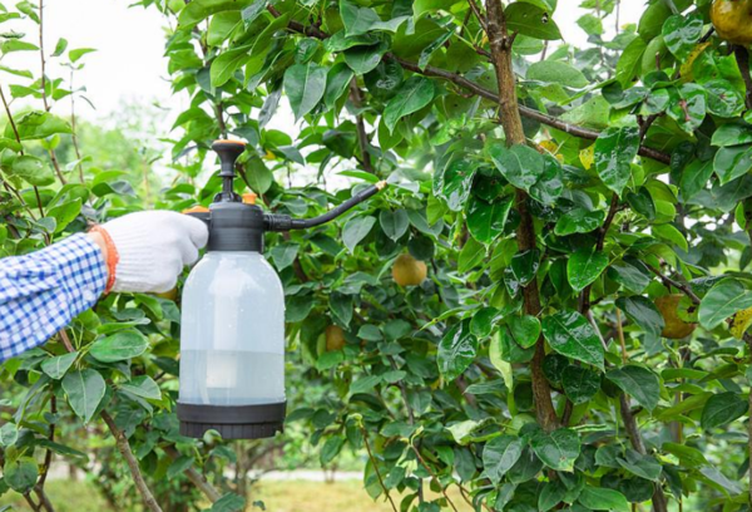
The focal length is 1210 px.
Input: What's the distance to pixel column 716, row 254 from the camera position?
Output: 2.0 metres
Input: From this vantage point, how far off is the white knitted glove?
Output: 1.3 metres
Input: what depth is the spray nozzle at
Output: 1.4 metres
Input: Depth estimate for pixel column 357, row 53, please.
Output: 1.4 metres
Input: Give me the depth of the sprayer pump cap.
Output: 1.3 metres
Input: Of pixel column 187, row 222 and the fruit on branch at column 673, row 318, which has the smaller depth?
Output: pixel column 187, row 222
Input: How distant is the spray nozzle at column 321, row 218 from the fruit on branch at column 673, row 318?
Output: 0.5 metres
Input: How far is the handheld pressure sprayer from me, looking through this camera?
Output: 1.3 metres
